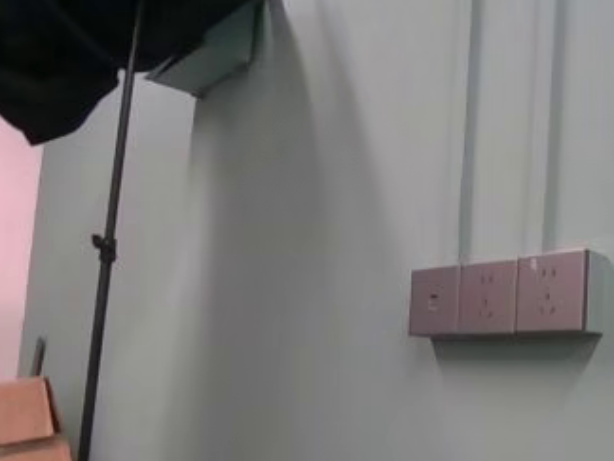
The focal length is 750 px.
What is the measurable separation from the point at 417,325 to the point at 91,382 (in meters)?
0.579

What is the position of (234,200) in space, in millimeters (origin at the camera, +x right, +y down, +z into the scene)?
(-142, -55, 1484)

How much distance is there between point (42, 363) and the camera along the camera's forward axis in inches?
92.99

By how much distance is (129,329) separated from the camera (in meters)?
1.803

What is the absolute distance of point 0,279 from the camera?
2.587 meters

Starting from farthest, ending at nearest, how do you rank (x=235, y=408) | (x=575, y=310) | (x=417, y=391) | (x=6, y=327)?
(x=6, y=327), (x=235, y=408), (x=417, y=391), (x=575, y=310)

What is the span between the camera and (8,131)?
8.771 ft

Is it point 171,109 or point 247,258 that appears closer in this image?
point 247,258

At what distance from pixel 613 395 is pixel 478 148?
1.199 feet

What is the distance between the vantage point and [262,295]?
1.333 m

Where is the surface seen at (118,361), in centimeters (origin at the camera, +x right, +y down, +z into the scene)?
(-46.4, 32.4, 182.8)

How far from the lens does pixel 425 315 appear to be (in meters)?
0.934

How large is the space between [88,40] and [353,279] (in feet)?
1.885

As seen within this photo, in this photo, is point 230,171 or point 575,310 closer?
point 575,310

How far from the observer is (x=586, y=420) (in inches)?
29.78

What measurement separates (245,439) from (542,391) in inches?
25.24

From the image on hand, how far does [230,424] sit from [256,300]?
0.762ft

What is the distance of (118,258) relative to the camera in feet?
6.354

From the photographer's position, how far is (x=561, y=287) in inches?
30.44

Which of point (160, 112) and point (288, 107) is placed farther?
point (160, 112)

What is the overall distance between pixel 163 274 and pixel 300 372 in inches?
23.51

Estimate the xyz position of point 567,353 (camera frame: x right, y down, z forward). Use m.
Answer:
(0.284, 0.134, 0.794)

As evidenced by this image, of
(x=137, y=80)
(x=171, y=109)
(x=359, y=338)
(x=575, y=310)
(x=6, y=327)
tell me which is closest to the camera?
(x=575, y=310)
